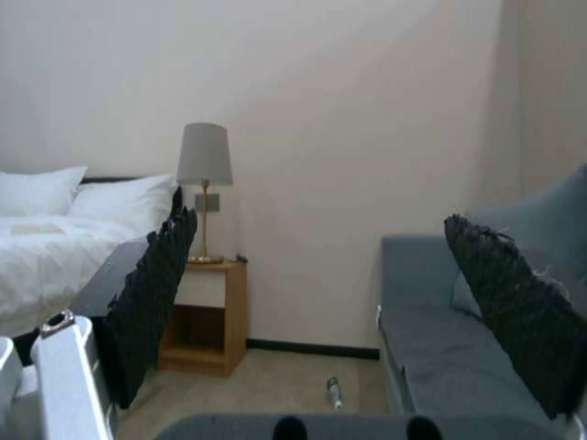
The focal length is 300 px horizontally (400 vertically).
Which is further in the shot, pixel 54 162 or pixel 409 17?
pixel 54 162

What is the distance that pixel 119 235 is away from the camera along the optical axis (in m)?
1.388

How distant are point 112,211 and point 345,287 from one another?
1441mm

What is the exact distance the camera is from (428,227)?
1764 mm

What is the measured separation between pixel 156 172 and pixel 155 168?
0.022 metres

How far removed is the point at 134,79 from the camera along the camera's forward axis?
6.857ft

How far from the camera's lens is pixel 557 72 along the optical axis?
137.5 cm

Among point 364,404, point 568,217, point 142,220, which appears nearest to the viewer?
point 568,217

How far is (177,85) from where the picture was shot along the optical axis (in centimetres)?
203.8

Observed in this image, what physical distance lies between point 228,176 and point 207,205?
1.259 ft

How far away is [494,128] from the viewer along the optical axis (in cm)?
169.5

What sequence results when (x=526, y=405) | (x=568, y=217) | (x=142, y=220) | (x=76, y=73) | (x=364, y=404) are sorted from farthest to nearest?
(x=76, y=73)
(x=142, y=220)
(x=364, y=404)
(x=568, y=217)
(x=526, y=405)

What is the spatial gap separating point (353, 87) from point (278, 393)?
1.386m

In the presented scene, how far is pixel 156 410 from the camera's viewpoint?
1.271 meters

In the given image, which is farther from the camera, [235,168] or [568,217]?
[235,168]

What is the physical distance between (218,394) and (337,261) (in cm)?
88.6

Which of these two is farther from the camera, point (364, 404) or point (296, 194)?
point (296, 194)

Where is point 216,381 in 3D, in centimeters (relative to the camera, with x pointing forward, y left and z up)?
(151.9, 39.3, -62.0)

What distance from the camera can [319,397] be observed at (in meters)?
1.406

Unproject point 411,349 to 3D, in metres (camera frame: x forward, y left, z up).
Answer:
(0.978, -0.388, -0.319)

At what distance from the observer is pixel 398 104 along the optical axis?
1.794 meters

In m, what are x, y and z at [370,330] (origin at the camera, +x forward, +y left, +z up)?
(1.811, -0.472, -0.505)

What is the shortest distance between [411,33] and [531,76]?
645 mm
